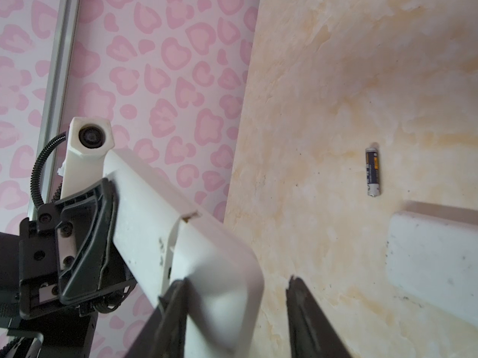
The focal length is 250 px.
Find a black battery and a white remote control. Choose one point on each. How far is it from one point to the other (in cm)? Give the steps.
Black battery: at (372, 172), depth ≈ 23.6 cm
White remote control: at (450, 273), depth ≈ 16.0 cm
Offset in the image plane ≈ 5.4 cm
Depth offset = 23.6 − 16.0 = 7.6 cm
Distance = √(offset in the image plane² + depth offset²) = √(5.4² + 7.6²) = 9.3 cm
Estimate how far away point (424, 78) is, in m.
0.212
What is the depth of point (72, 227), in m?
0.183
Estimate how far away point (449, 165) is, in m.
0.185
